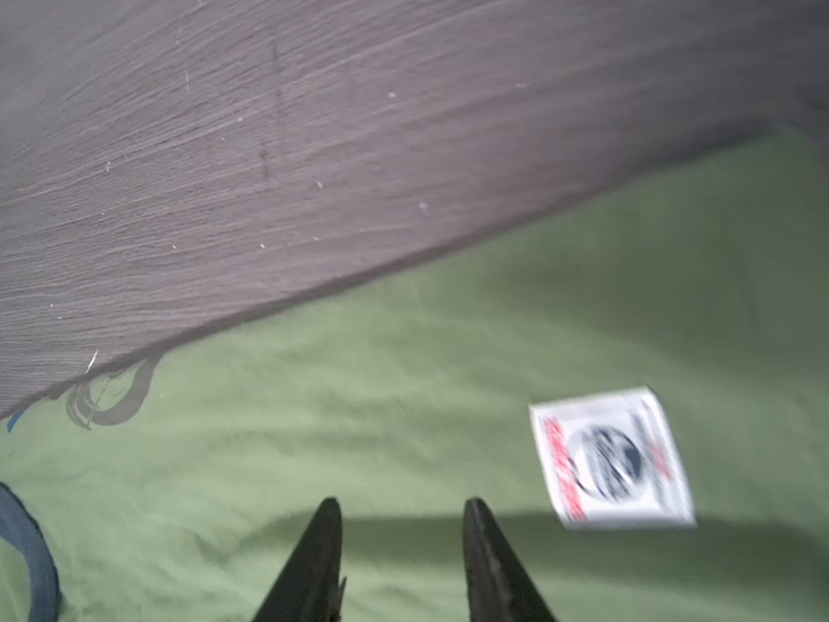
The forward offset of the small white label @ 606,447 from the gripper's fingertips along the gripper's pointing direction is 4.1 centimeters.
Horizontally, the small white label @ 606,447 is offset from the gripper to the right.
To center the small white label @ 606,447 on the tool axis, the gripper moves 7.1 centimeters to the right and 2.5 centimeters down.
